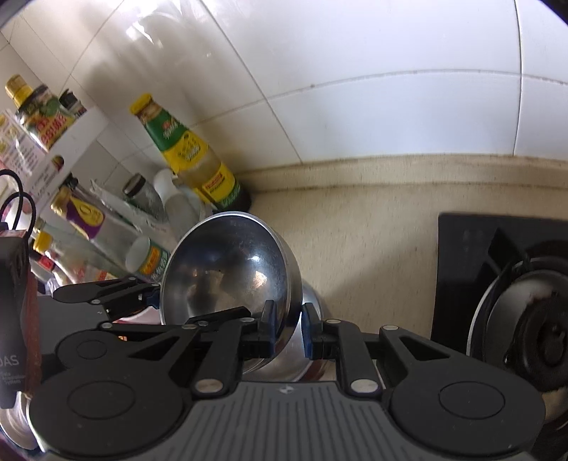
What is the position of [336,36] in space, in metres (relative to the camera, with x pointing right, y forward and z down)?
(0.052, 0.211, -0.223)

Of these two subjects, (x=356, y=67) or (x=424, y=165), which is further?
(x=424, y=165)

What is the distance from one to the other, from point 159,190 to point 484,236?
0.558 meters

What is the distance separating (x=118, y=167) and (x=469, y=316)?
29.10 inches

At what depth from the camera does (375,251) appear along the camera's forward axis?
1.050 feet

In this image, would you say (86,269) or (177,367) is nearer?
(177,367)

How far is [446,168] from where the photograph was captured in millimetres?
299

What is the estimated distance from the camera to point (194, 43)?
0.813 ft

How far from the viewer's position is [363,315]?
284mm

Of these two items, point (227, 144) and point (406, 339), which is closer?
point (406, 339)

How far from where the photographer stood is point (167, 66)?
0.285m

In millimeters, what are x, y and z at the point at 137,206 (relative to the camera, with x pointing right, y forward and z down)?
(-329, 508, -85)

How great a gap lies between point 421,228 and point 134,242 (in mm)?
381

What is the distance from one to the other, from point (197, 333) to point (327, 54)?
296mm

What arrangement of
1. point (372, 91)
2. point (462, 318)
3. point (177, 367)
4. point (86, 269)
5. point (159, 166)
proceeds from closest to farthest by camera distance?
point (177, 367) → point (462, 318) → point (372, 91) → point (86, 269) → point (159, 166)

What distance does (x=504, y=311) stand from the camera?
19.7 centimetres

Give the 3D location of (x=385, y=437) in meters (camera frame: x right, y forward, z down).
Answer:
(0.020, 0.040, 0.039)

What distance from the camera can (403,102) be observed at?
0.257 m

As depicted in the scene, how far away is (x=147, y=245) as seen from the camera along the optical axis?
334 millimetres

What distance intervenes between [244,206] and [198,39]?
28.8 centimetres

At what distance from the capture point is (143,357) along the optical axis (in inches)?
2.64

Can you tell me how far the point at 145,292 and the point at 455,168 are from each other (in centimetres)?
38.3

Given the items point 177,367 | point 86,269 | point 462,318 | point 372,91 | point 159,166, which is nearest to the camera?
point 177,367
